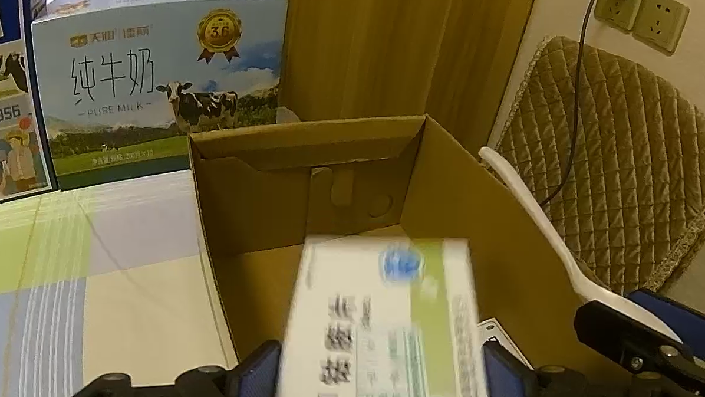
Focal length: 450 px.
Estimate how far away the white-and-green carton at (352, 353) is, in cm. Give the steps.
Actual size ≈ 6.4 cm
Edge pixels: (281, 356), (480, 350)
Apparent size = √((480 - 281)² + (356 - 350)²) = 199 px
Distance = focal length × actual size / apparent size = 450 × 6.4 / 199 = 14.5 cm
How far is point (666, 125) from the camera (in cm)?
52.8
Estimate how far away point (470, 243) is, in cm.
35.9
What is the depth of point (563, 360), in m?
0.281
